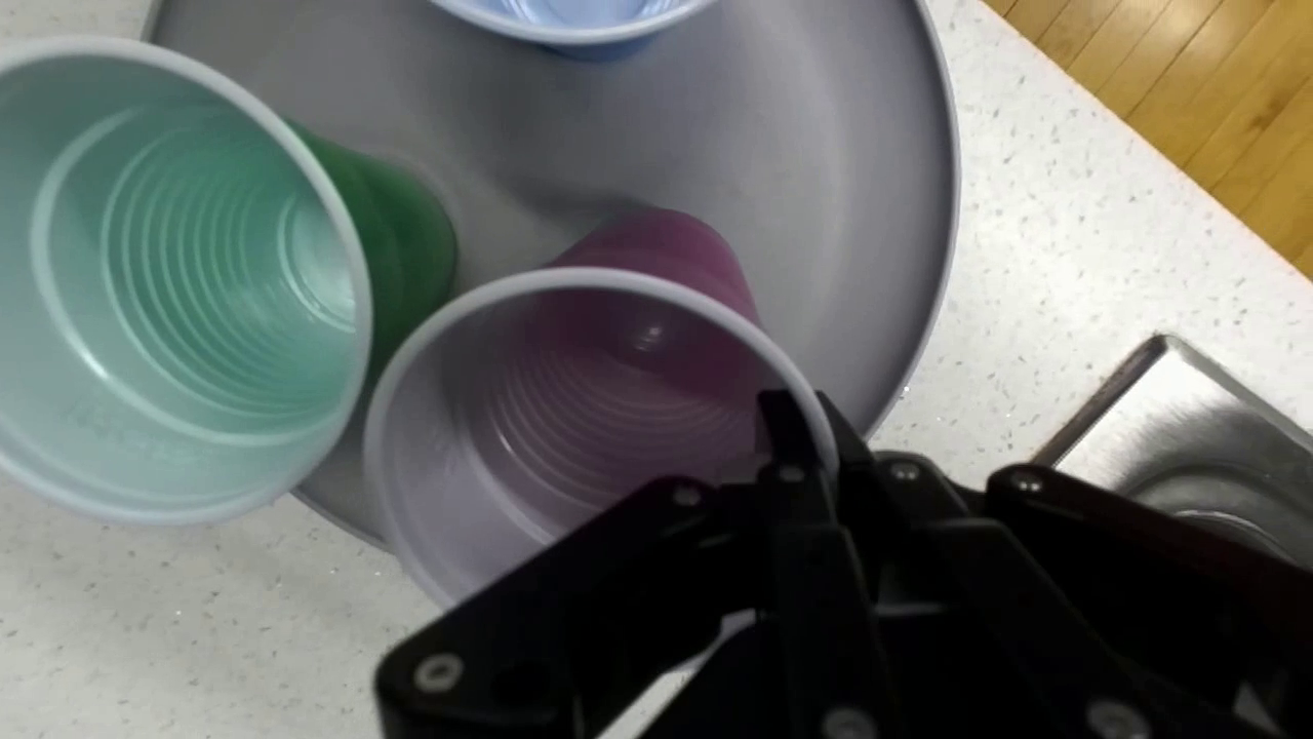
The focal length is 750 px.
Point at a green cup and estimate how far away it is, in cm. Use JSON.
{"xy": [230, 255], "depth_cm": 22.6}
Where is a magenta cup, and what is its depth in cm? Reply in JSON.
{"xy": [545, 429], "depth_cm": 20.6}
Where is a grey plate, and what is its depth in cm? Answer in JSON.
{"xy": [767, 126], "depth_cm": 25.0}
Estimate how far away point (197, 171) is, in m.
0.197
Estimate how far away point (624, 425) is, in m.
0.223
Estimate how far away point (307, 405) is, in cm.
20.2
